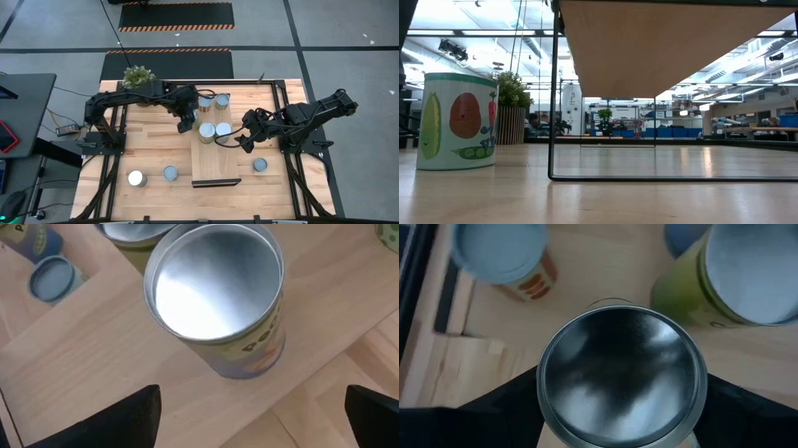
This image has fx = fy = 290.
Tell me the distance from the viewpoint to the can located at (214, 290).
5.3 inches.
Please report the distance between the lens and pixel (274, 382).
8.2 inches.
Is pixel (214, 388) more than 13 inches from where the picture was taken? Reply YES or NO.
NO.
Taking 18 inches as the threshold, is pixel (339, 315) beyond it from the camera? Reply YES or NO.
NO.
